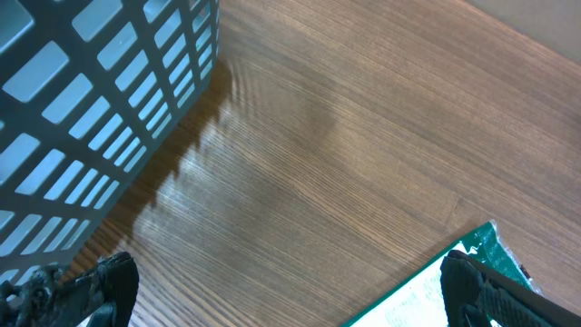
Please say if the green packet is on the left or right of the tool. right
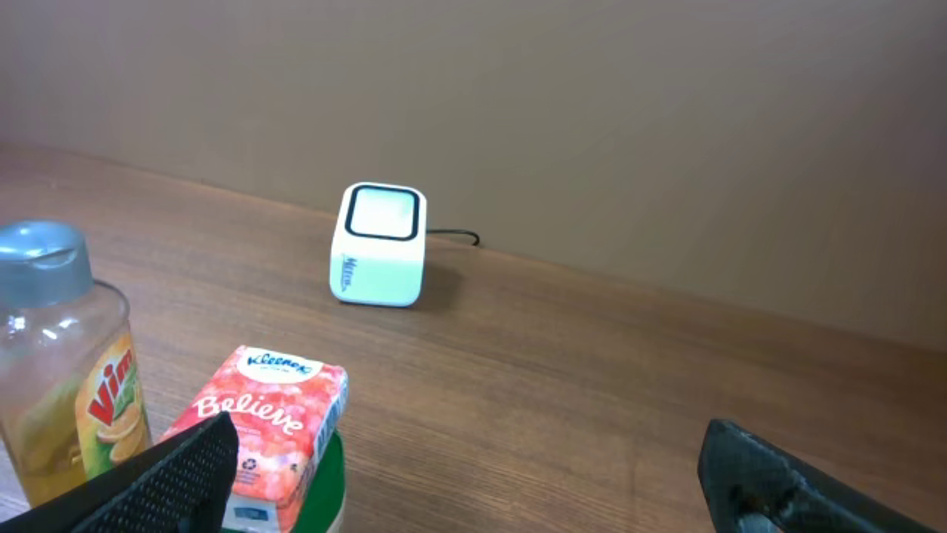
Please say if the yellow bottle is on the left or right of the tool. left
